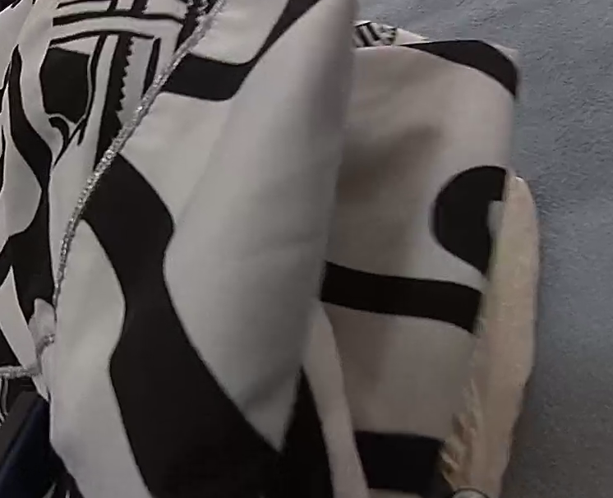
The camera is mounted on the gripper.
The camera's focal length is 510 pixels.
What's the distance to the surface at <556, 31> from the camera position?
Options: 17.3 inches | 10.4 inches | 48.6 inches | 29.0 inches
10.4 inches

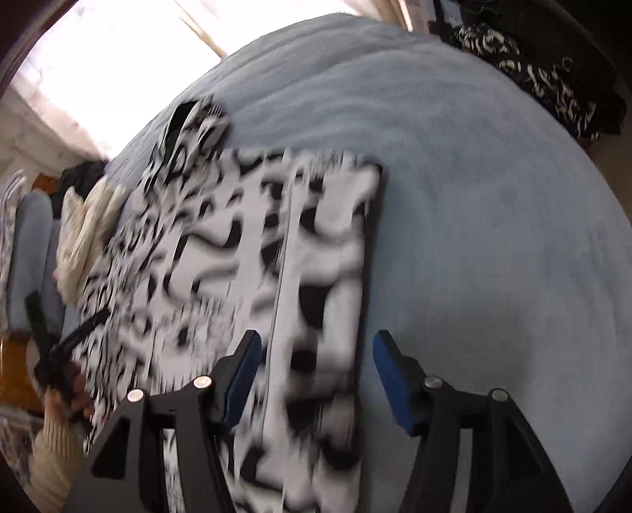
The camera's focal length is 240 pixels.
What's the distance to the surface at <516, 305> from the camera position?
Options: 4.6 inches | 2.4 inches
4.6 inches

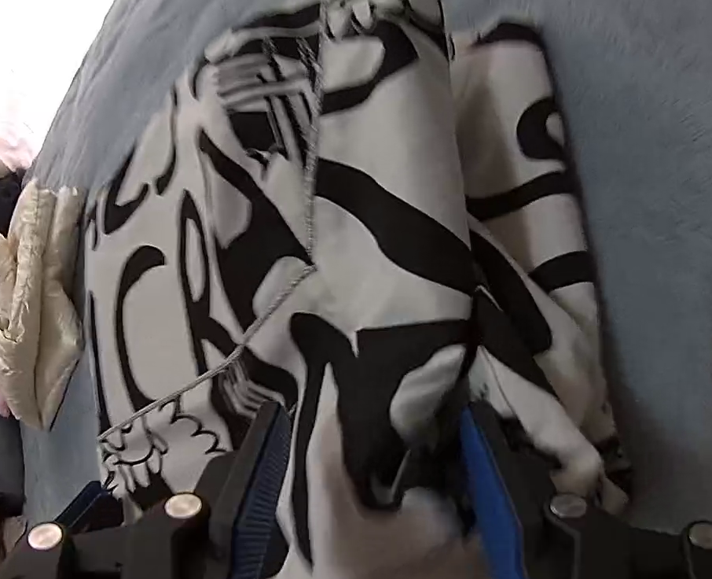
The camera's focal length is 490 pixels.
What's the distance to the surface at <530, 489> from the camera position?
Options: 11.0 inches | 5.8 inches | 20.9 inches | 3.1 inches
3.1 inches

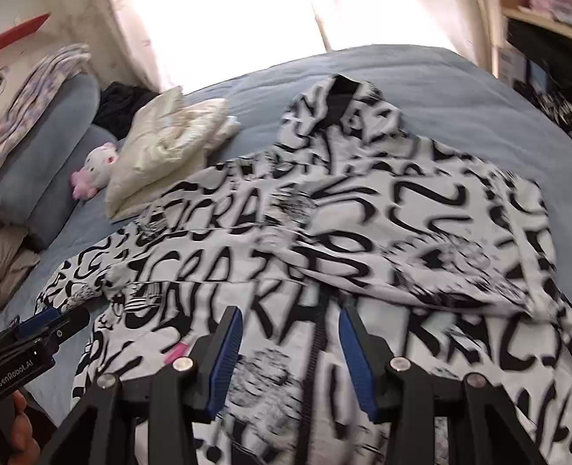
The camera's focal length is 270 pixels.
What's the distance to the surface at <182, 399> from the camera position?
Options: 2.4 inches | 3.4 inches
2.4 inches

